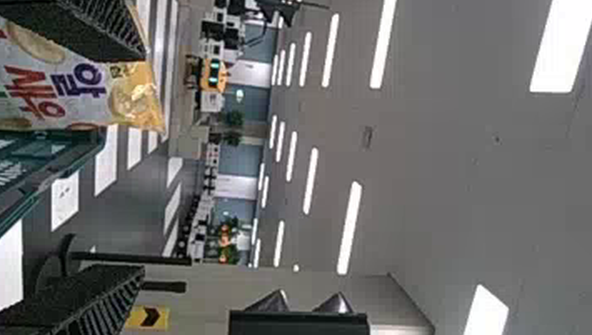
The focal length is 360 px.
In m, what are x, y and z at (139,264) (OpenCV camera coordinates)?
(-1.174, 0.726, 2.652)

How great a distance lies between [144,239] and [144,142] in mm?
1472

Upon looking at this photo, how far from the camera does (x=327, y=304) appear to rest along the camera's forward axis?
2007 mm

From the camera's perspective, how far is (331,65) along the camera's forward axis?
619.5 cm

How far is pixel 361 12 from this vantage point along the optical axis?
16.349 ft

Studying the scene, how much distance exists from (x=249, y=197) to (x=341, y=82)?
821.9cm

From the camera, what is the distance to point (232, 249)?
10600 mm

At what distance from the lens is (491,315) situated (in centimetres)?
217.2

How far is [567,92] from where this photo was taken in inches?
71.66

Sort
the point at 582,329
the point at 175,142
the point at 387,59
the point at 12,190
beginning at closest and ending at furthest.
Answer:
the point at 12,190
the point at 582,329
the point at 387,59
the point at 175,142

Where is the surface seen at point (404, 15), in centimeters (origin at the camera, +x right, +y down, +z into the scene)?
(109.5, -154.2, 369.0)

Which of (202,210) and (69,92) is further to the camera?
(202,210)

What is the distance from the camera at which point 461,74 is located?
8.809 ft

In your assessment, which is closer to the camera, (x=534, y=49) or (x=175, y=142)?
(x=534, y=49)

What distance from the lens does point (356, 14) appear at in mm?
5188

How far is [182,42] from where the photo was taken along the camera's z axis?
20.703ft

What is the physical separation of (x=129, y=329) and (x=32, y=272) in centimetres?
68.8

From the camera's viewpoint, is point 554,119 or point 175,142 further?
point 175,142

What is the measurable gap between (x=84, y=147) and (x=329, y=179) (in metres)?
5.29

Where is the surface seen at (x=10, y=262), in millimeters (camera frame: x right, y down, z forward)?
(-466, 156, 565)

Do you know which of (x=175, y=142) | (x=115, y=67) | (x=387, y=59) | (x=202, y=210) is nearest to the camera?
(x=115, y=67)

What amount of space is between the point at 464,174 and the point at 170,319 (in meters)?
2.22

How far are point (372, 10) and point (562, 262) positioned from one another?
3.73 meters
